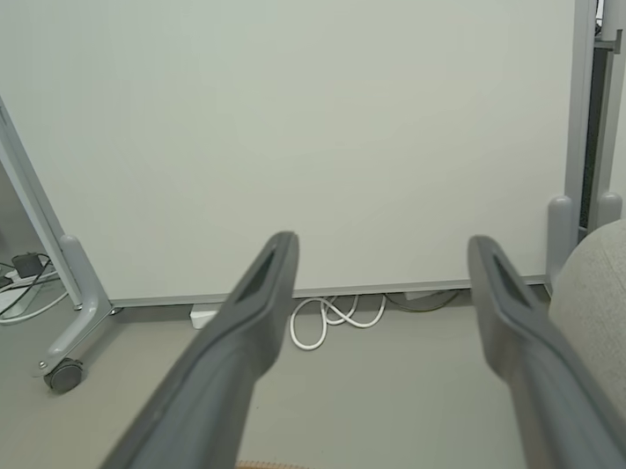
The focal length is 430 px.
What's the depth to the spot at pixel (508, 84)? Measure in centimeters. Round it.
62 centimeters
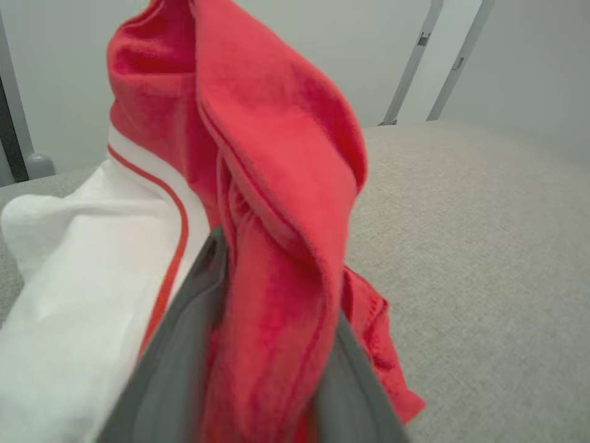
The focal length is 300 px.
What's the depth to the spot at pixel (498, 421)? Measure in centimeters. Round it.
15 centimeters
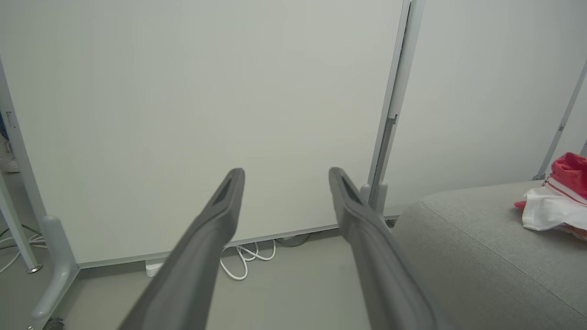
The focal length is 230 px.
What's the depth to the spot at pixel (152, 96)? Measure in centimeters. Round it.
54 centimeters
